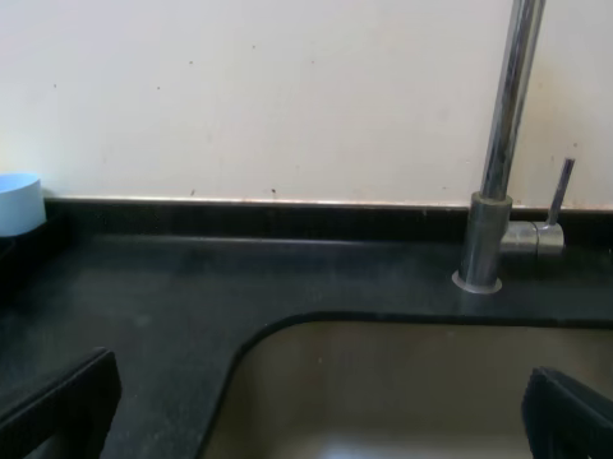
how far away is the surface at [603, 316] from the camera in this shot
=> 365 millimeters
depth from camera for the surface at [337, 177]
=> 489 millimeters
How far apart, point to point, are the surface at [399, 415] and the surface at [593, 152]?
=> 383 millimeters
From this vantage point, how far off is the surface at [593, 152]?
=> 463 millimeters
the depth at the surface at [484, 105]?
=> 444 millimeters
Find the depth of the surface at [225, 421].
=> 286 millimeters
